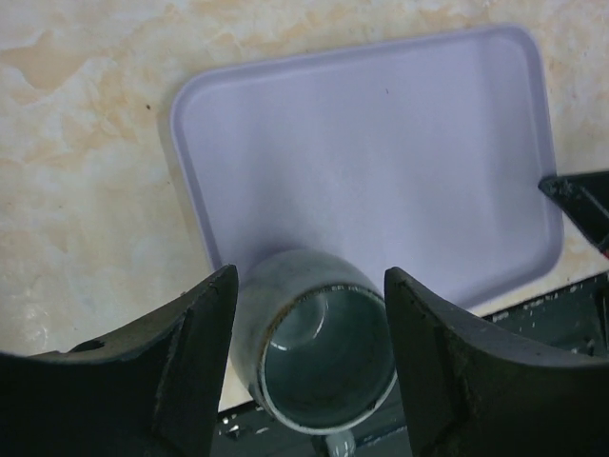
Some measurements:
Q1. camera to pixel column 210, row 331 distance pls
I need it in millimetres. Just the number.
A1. 112

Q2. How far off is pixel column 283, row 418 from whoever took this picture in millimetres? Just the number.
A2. 177

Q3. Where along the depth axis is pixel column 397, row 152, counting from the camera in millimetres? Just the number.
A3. 286

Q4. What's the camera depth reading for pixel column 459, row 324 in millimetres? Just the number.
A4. 88

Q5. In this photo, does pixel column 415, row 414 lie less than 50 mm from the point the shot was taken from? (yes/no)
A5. no

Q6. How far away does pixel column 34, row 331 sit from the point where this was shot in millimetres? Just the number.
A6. 219

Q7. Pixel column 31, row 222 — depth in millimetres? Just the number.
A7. 214

